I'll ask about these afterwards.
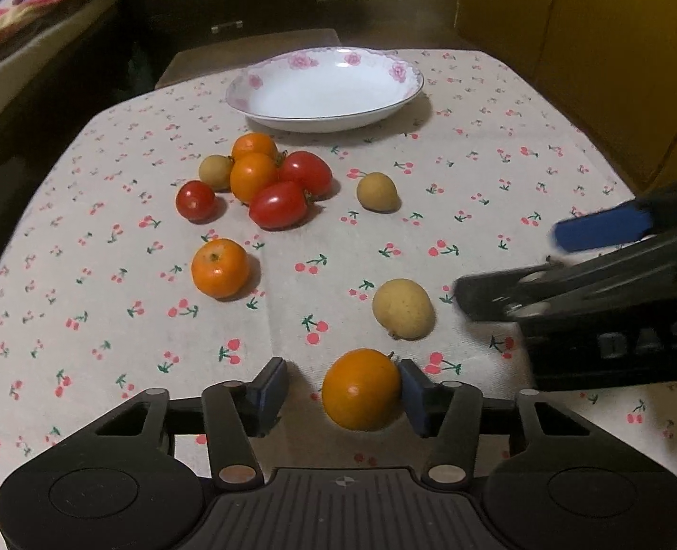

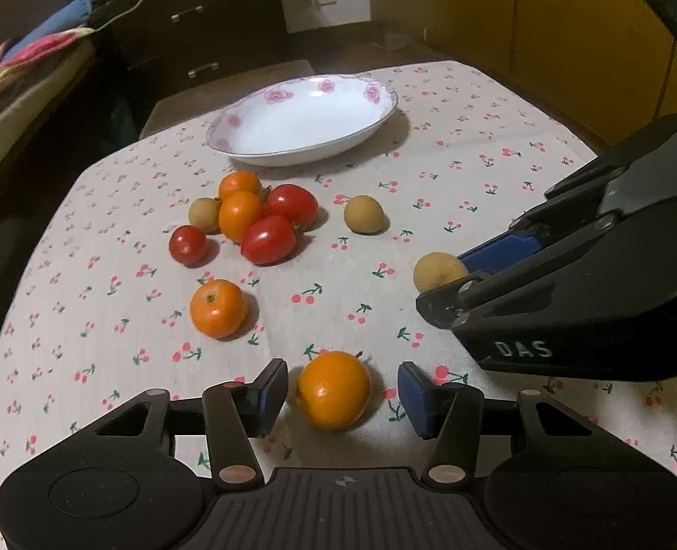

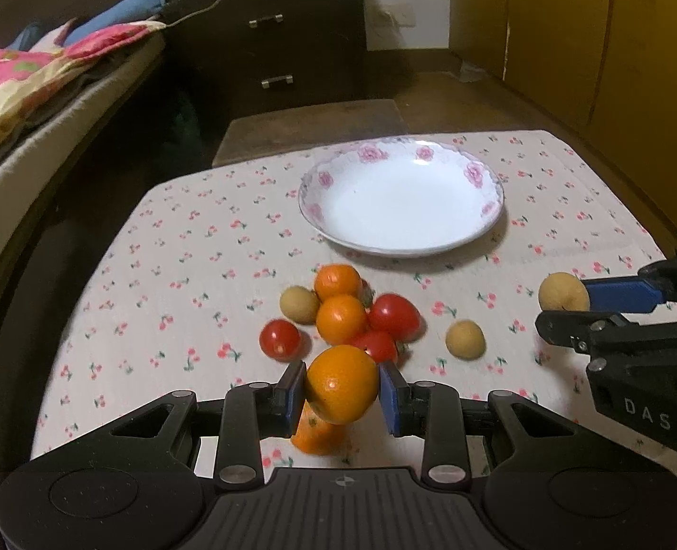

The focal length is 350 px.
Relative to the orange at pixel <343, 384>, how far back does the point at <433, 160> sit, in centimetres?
22.5
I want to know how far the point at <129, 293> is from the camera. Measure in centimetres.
29.6
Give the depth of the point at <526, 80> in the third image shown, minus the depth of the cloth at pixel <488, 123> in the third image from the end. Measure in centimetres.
54.6
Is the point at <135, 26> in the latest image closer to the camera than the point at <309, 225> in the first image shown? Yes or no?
No
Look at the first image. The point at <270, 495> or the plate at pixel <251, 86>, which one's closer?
point at <270, 495>
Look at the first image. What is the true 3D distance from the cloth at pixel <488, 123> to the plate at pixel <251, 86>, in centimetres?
24.2
